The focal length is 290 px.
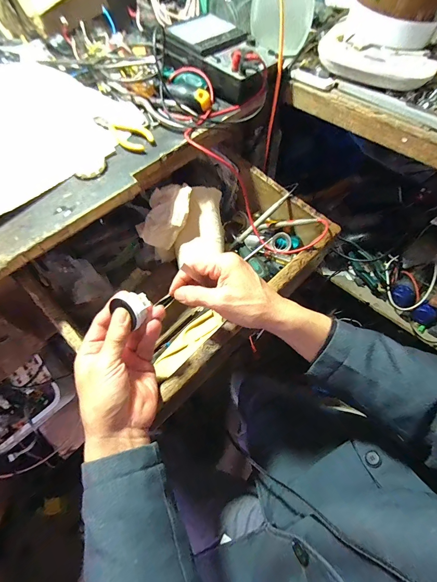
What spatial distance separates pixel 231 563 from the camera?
40.3 centimetres

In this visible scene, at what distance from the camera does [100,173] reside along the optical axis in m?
0.372

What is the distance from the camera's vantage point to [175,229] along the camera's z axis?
445 mm

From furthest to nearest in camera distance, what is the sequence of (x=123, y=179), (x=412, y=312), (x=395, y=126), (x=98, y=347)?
(x=412, y=312) → (x=395, y=126) → (x=123, y=179) → (x=98, y=347)

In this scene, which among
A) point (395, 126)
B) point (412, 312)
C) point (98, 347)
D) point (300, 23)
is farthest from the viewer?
point (412, 312)

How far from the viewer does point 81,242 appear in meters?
0.474

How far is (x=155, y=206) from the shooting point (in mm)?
458

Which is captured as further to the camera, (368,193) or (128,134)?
(368,193)

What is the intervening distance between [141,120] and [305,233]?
304mm

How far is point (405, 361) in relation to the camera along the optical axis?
320mm

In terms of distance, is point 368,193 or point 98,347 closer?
point 98,347

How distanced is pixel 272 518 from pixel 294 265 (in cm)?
36.2

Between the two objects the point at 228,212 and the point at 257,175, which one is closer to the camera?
the point at 257,175

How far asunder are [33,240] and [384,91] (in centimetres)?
50.9

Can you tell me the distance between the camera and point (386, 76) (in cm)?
40.7

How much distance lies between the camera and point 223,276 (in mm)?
330

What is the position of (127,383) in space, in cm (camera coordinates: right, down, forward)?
(-9.2, 9.4, 29.6)

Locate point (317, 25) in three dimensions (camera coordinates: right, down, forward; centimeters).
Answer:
(17.2, -46.3, 50.7)

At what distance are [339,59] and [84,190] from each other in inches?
15.99

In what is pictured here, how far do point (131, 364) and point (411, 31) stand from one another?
23.33 inches

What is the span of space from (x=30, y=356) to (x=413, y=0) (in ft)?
2.509

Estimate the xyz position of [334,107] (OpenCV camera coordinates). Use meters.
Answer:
(0.176, -0.279, 0.441)

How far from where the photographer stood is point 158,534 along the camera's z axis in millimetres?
255
